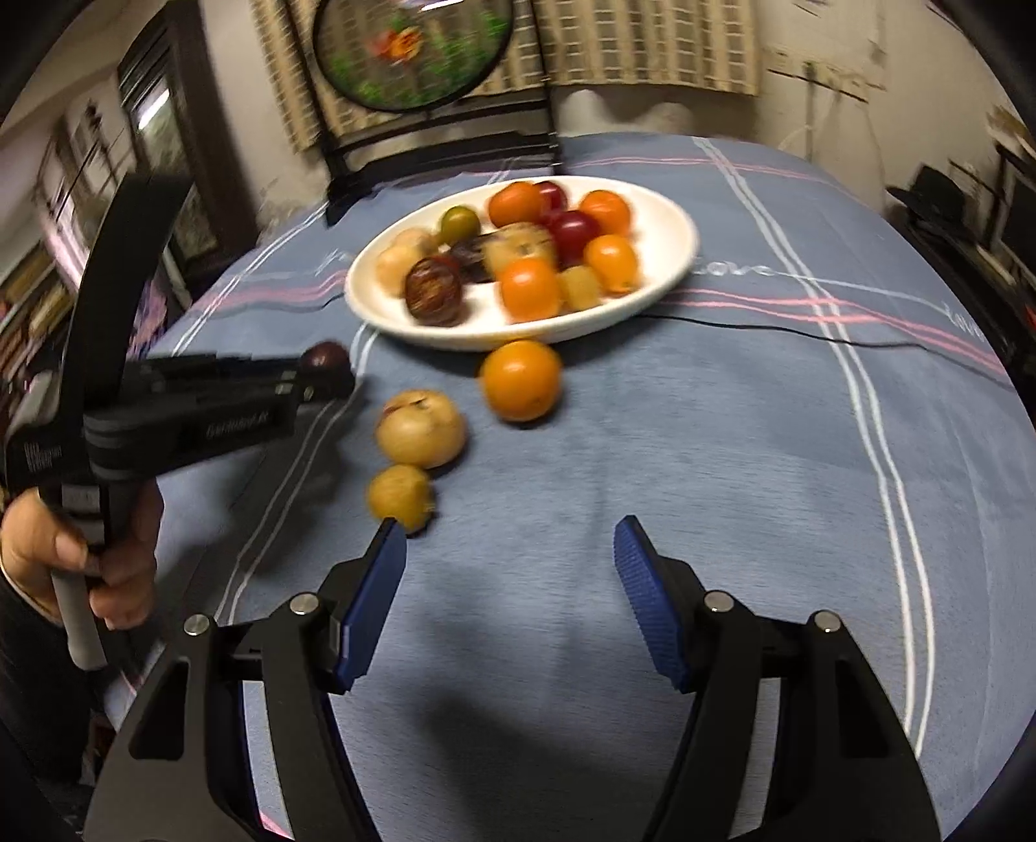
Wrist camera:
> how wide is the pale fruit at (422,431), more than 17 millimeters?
Yes.
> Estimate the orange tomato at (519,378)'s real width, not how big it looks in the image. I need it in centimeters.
Approximately 3.6 centimeters.
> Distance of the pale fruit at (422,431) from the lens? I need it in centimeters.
Approximately 16.4 centimeters.
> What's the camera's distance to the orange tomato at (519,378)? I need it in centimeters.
Approximately 17.2 centimeters.
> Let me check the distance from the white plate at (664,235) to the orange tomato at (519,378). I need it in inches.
Approximately 7.1 inches.
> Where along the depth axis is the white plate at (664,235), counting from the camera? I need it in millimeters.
Approximately 254 millimeters.
